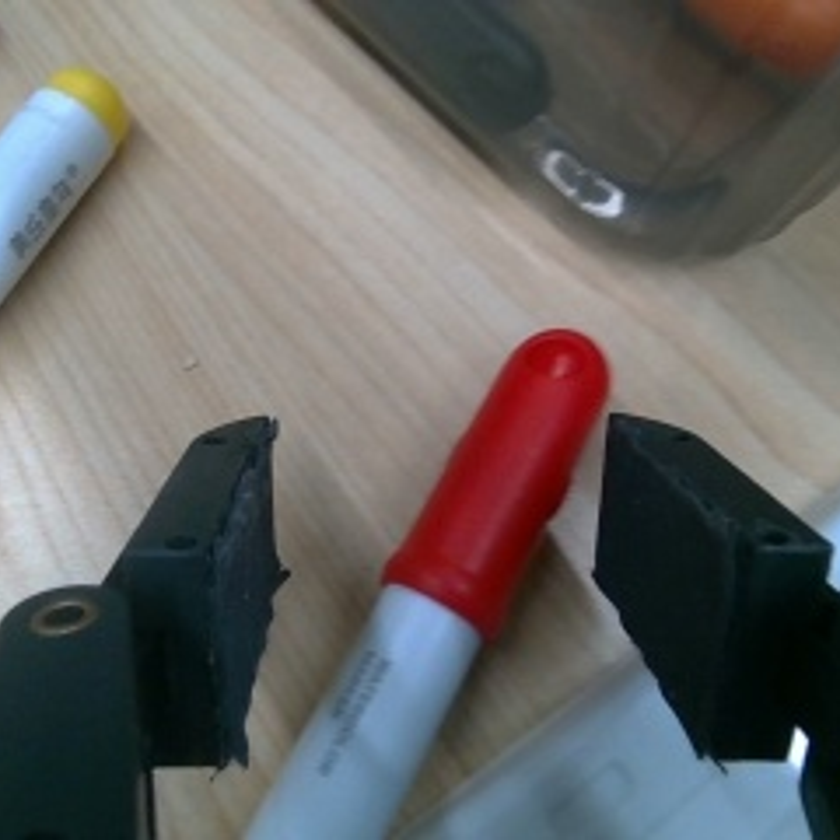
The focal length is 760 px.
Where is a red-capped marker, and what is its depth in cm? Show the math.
Position in the image: (453, 568)
Endpoints: (385, 570), (497, 628)
Apparent size = sqrt((497 - 385)^2 + (628 - 570)^2) = 126 px
Physical size: about 1.7 cm
Depth = focal length * physical size / apparent size = 760 * 1.7 / 126 = 10.3 cm
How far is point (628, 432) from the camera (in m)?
0.088
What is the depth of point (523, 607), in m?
0.111
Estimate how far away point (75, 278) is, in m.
0.128
